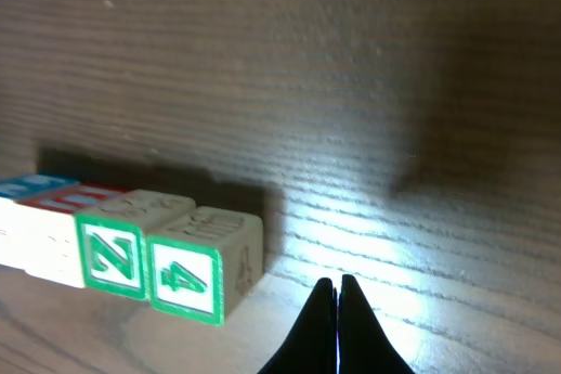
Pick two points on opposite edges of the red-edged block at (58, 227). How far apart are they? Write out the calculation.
Physical size ≈ 3.8 cm
Edges: (36, 275), (78, 185)
Apparent size = √((78 − 36)² + (275 − 185)²) = 99 px
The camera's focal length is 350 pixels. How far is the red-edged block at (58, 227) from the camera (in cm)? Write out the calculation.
Depth = focal length × physical size ÷ apparent size = 350 × 3.8 ÷ 99 = 13.4 cm
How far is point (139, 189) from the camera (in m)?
0.152
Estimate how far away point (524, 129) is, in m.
0.106
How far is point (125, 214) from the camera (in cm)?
12.6
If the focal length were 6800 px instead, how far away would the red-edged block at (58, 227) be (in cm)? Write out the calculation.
Depth = focal length × physical size ÷ apparent size = 6800 × 3.8 ÷ 99 = 261.0 cm
